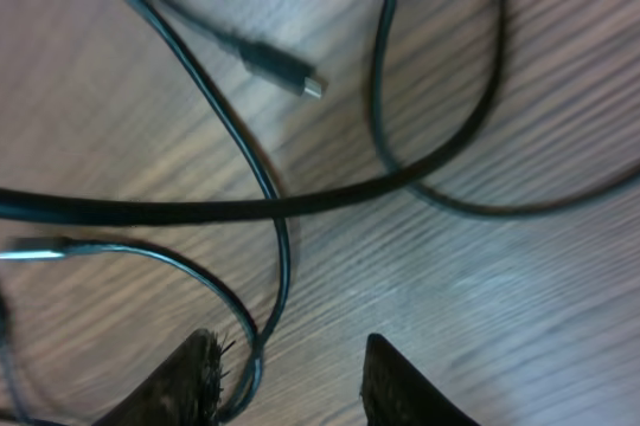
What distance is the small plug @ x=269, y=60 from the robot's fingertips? Around 104 mm, I'd say.
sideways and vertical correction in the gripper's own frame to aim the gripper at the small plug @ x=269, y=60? You'd move 10 mm to the left and 63 mm up.
